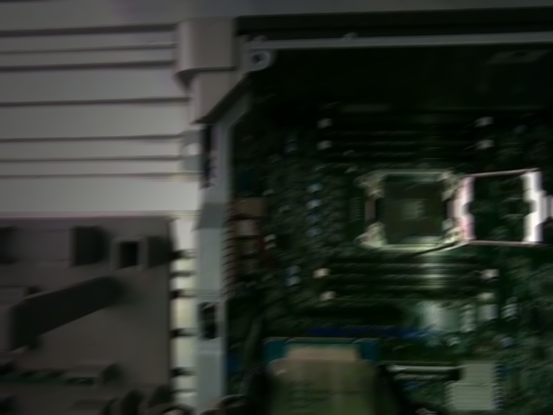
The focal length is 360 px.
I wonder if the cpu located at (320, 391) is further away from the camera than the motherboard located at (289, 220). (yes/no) No.
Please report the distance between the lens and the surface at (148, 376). I'd estimate 35.3 cm.
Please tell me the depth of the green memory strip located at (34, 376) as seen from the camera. About 34.1 cm.
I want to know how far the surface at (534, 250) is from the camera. Close to 32.9 cm.
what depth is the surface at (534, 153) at It's 32.9 cm away.
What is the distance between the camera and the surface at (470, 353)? I'd say 32.6 cm.
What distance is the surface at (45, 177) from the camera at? The camera is 37.7 cm from the surface at (45, 177).
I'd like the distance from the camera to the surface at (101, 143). Close to 37.5 cm.
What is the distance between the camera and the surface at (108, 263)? Looks like 36.1 cm.
